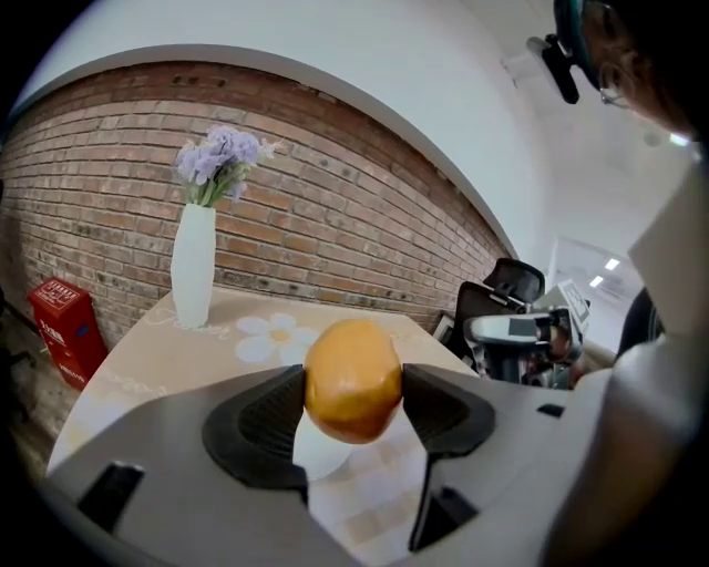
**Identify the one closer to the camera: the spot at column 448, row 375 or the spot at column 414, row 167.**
the spot at column 448, row 375

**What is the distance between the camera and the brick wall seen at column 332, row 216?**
about 582 mm

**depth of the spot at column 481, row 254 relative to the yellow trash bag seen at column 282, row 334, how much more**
not found

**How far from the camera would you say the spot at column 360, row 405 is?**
about 73 mm

